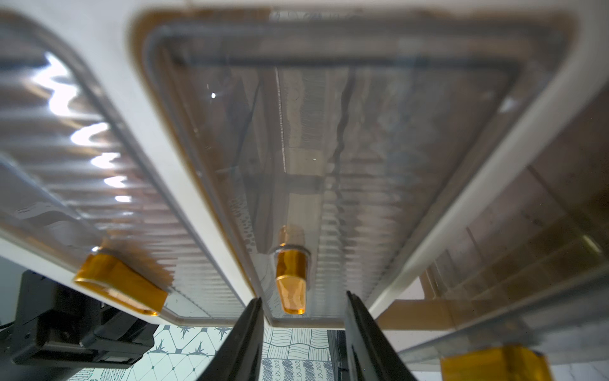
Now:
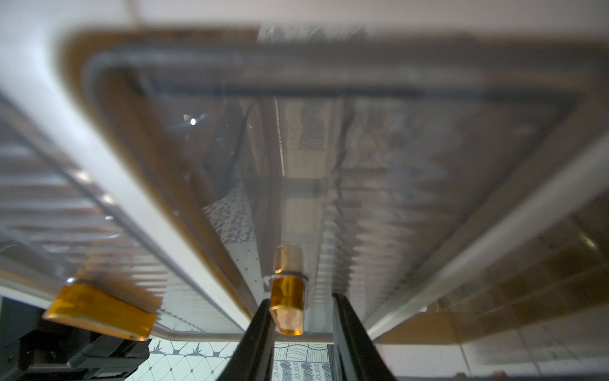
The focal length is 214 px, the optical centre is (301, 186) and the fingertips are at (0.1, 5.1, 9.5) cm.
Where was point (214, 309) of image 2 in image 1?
[222, 282]
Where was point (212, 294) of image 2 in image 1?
[222, 264]
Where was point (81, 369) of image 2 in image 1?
[92, 350]
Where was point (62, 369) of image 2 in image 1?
[74, 349]
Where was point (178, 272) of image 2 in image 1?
[194, 237]
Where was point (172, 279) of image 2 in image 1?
[186, 248]
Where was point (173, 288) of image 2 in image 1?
[186, 259]
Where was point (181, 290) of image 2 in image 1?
[193, 262]
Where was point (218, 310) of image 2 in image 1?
[226, 284]
